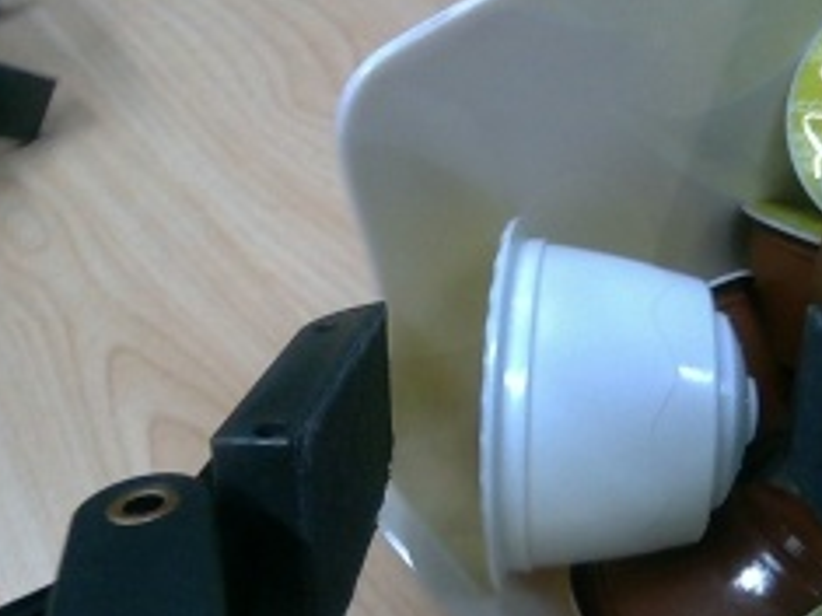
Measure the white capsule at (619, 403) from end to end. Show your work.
True size: about 3.6 cm
Opposite edges: (619, 257), (619, 558)
Size in the image = 558 - 257 = 301 px
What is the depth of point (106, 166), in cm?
25.5
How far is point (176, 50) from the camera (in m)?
0.292
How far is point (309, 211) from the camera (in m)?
0.234
